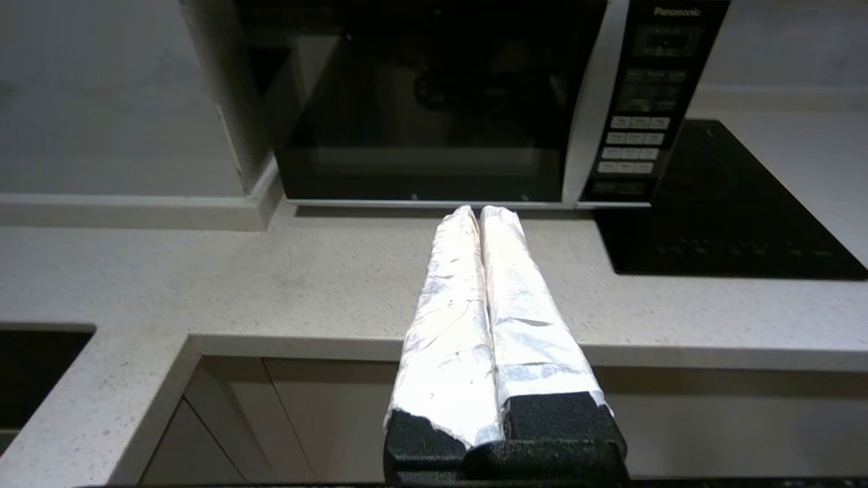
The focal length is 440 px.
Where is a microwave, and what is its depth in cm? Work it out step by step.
Location: (447, 102)
Endpoints: (262, 104), (688, 104)
Size in the image = 688 - 262 = 426 px
Actual size ≈ 47.0 cm
Distance = focal length * actual size / size in the image = 440 * 47.0 / 426 = 48.5 cm
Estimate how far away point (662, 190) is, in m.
0.646
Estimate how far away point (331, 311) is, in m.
0.484
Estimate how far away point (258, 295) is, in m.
0.501
